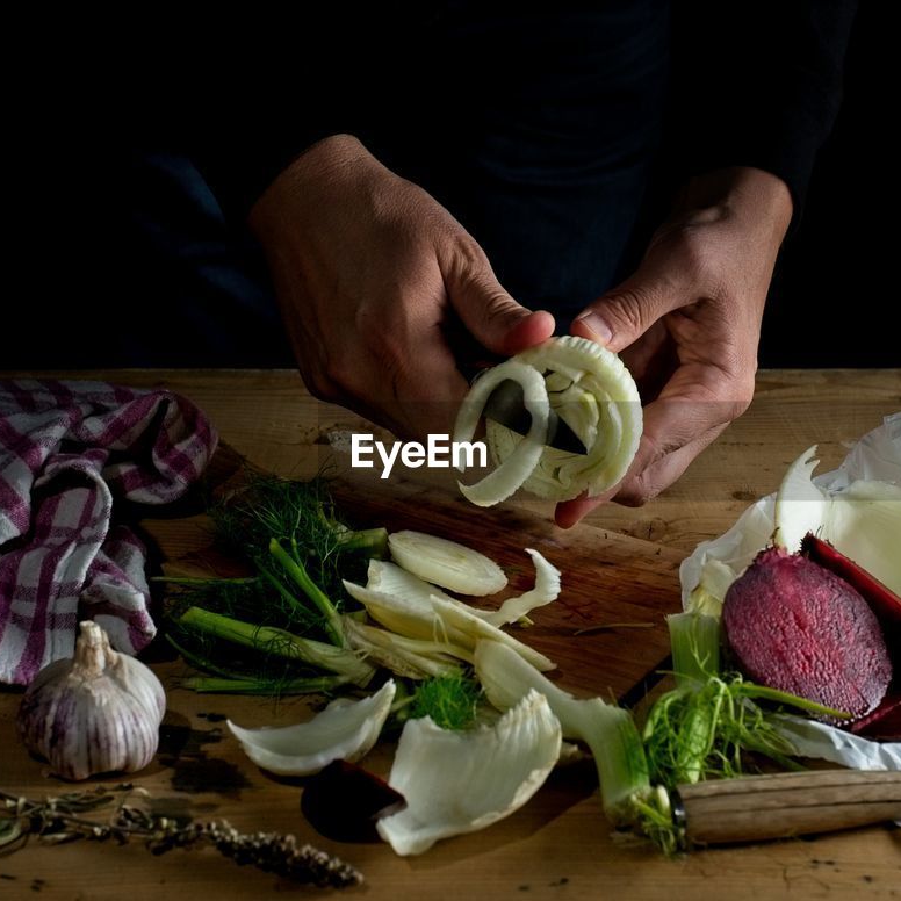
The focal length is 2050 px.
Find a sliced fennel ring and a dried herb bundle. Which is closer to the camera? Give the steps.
Sliced fennel ring: pixel (576, 403), depth ≈ 76.7 cm
Dried herb bundle: pixel (137, 826), depth ≈ 67.7 cm
Comparison: 67.7 < 76.7
Closer to the camera: dried herb bundle
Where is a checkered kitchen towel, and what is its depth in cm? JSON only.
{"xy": [35, 518], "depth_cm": 81.5}
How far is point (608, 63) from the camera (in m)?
0.950
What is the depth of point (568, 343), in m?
0.756
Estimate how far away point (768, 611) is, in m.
0.721
